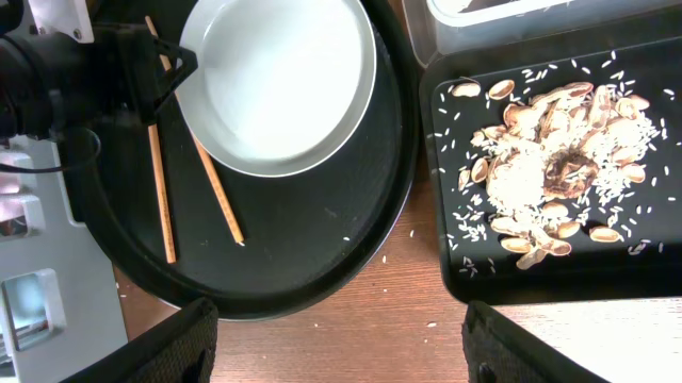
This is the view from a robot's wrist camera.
Where is the round black tray at 266,278 left-right relative to the gripper fingers, and how far?
Options: right by 2.8 inches | left by 2.8 inches
left by 2.8 inches
Where is the pale plate at 275,94 left-right relative to the gripper fingers, and how far?
Options: right by 2.4 inches | left by 2.4 inches
left by 2.4 inches
Where is the chopstick at 207,163 left-right relative to the gripper fingers, and how far?
Options: right by 5.1 inches | left by 5.1 inches
left by 5.1 inches
